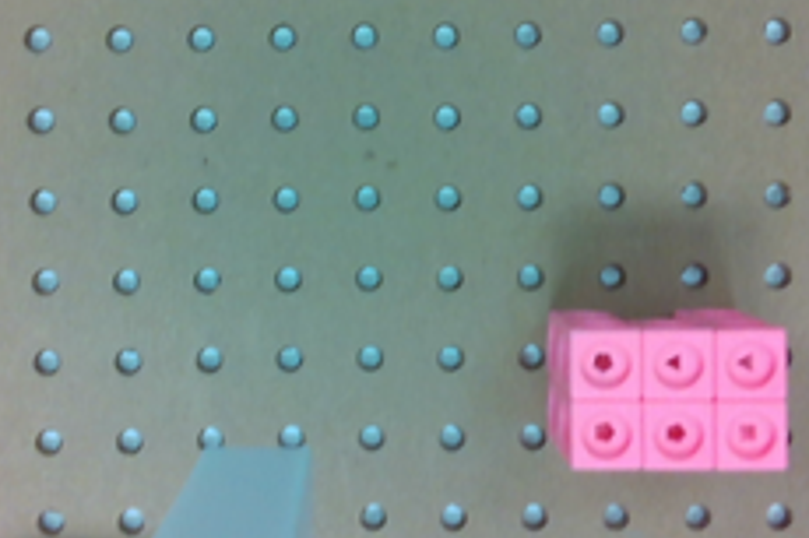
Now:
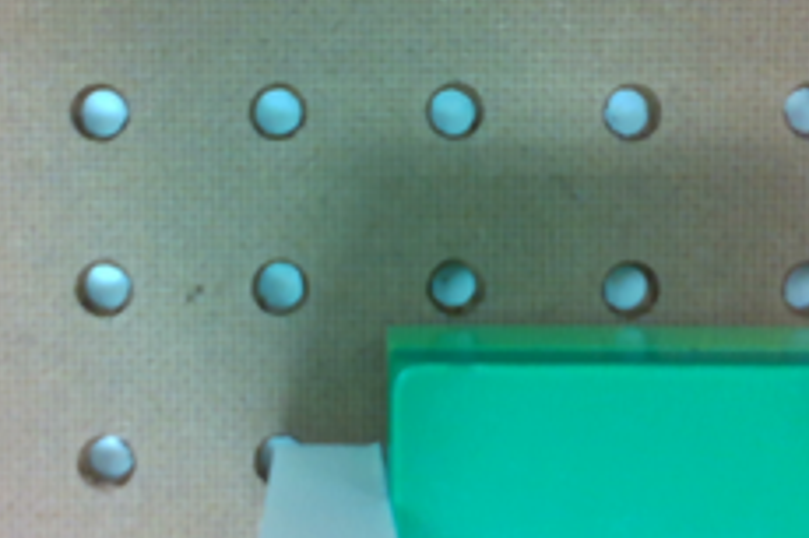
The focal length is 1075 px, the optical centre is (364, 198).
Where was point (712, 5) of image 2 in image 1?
[164, 475]
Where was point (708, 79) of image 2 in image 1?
[164, 508]
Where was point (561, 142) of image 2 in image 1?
[98, 537]
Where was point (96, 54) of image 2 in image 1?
out of view
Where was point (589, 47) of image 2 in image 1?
[110, 494]
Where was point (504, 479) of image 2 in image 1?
out of view
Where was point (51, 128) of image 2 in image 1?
out of view
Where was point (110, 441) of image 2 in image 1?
out of view
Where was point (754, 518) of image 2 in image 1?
out of view
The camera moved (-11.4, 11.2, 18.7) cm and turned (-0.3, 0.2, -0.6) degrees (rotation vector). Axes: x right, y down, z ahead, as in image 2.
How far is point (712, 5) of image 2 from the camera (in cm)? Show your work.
In image 1: (164, 475)
Lens distortion: small
Without the rotation = (164, 475) rotated by (0.3, -0.2, 0.6) degrees = (158, 467)
Shift in x = 158 - 712 = -554 px
Pixels from centre = 158 - 364 = -206 px
Depth = (focal length * move right - pixels from centre * move ahead) / shift = (1075 * (-11.4) - (-206) * 18.7) / (-554) = (-12255 - (-3852.2)) / (-554) = -8402.8 / (-554) = 15.2 cm
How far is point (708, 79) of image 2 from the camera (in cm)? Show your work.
In image 1: (164, 508)
Lens distortion: small
Without the rotation = (164, 508) rotated by (0.3, -0.2, 0.6) degrees = (157, 500)
Shift in x = 157 - 708 = -551 px
Pixels from centre = 157 - 364 = -207 px
Depth = (focal length * move right - pixels from centre * move ahead) / shift = (1075 * (-11.4) - (-207) * 18.7) / (-551) = (-12255 - (-3870.9)) / (-551) = -8384.1 / (-551) = 15.2 cm
